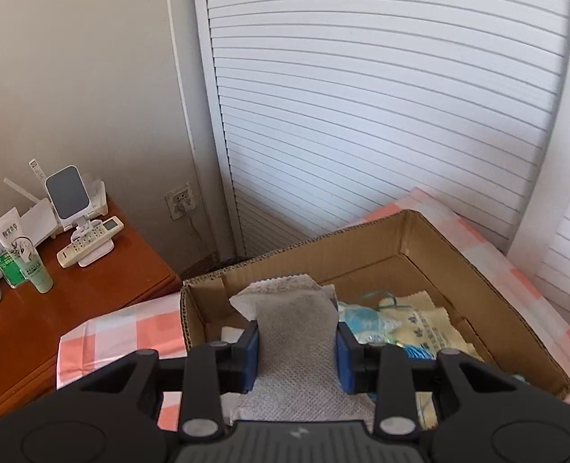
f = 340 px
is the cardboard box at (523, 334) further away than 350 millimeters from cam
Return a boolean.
false
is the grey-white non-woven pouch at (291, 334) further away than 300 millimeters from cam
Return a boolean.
false
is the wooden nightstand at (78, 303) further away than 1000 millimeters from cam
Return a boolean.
false
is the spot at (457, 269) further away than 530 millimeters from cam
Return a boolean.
false
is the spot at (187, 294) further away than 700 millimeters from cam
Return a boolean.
false
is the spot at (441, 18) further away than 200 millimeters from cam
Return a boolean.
true
